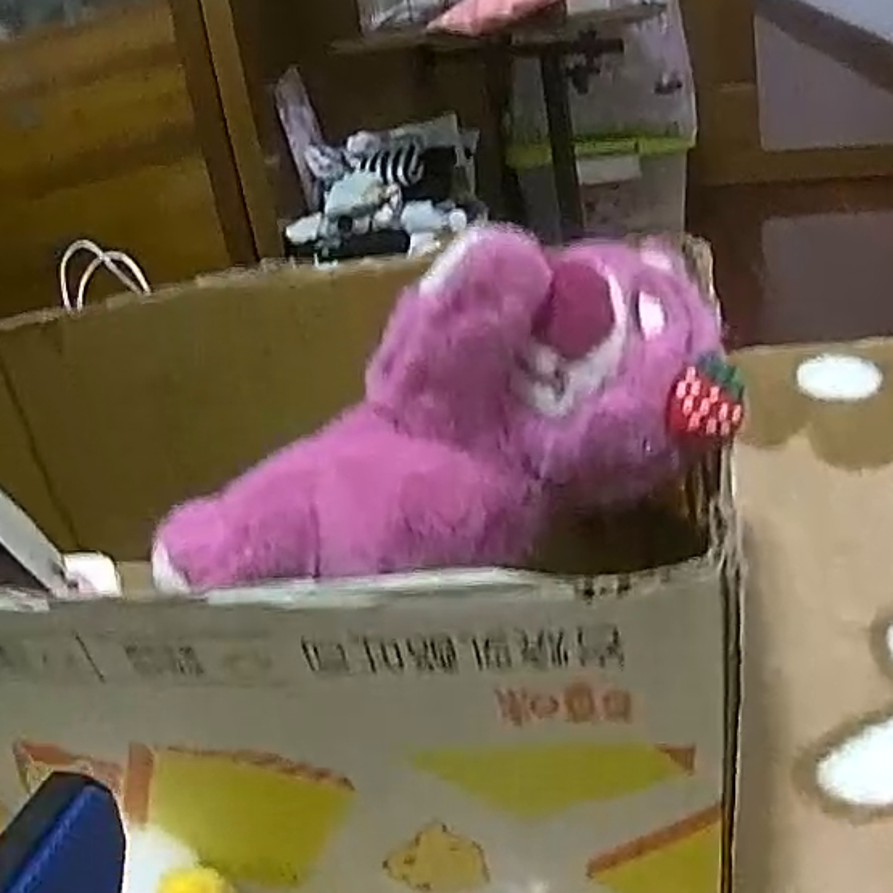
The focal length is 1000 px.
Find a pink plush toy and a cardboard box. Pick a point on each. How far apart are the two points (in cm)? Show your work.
Pink plush toy: pixel (530, 377), depth ≈ 17.6 cm
Cardboard box: pixel (449, 747), depth ≈ 18.4 cm
Offset in the image plane ≈ 7.0 cm
Depth offset = 18.4 - 17.6 = 0.8 cm
Straight-line distance = √(offset in the image plane² + depth offset²) = √(7.0² + 0.8²) = 7.0 cm
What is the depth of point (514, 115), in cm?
149.2
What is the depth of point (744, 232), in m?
1.771
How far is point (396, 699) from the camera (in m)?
0.176
